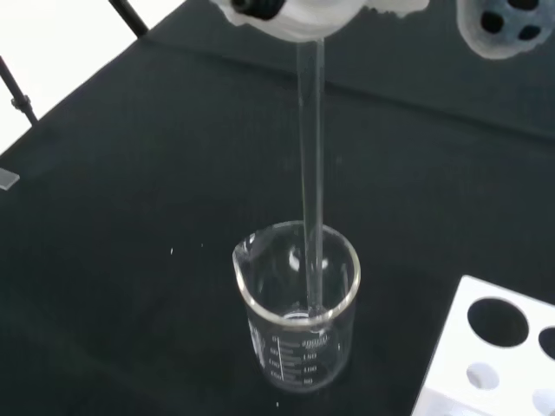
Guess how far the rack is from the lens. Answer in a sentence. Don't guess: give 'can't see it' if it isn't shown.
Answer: From where the picture was taken, the rack is about 26.2 centimetres away.
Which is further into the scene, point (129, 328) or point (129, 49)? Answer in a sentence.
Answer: Looking at point (129, 328) and point (129, 49), the one further back is point (129, 49).
